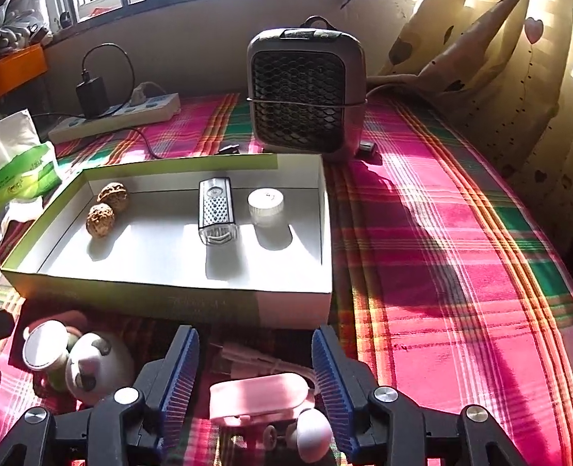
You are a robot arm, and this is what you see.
Of the point at column 217, row 254 and the point at column 155, row 308, the one nearer the lens is the point at column 155, row 308.
The point at column 241, row 230 lies at roughly 242 millimetres from the camera.
Of the point at column 431, row 92 and the point at column 23, row 223, the one with the larger depth is the point at column 431, row 92.
